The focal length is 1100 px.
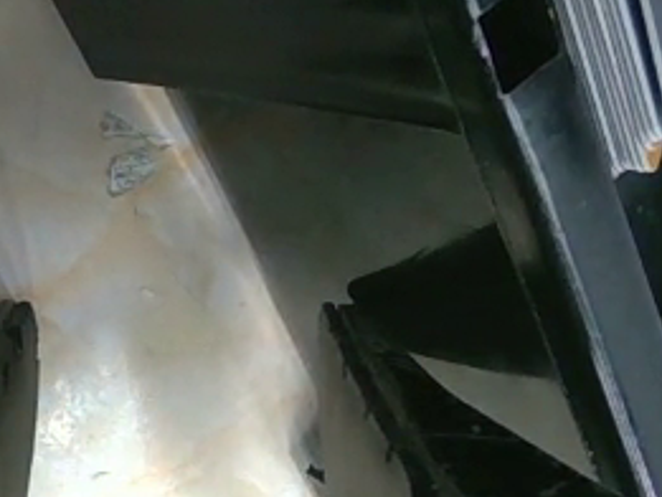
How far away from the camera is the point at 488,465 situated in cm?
9.4

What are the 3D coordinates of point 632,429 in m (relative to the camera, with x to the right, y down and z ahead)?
(0.030, 0.018, 0.116)

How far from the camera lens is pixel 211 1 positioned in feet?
0.392

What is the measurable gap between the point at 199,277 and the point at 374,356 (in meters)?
0.052

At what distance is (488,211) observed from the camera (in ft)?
0.381

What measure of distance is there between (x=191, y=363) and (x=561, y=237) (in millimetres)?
82

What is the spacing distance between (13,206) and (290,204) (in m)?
0.038

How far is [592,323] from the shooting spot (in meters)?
0.108

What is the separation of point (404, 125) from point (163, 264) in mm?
58

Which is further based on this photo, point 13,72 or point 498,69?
point 13,72

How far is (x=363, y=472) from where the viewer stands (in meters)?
0.112

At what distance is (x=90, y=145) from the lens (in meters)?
0.152

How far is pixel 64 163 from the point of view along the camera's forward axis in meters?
0.150

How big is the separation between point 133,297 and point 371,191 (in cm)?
4.7

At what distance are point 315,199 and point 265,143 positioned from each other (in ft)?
0.034

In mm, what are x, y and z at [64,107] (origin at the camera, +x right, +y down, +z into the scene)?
(-37, -20, 149)

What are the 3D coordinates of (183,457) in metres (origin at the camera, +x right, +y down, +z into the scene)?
(-0.024, 0.033, 0.173)

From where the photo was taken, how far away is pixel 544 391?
0.421ft

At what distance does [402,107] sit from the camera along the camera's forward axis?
11.0cm
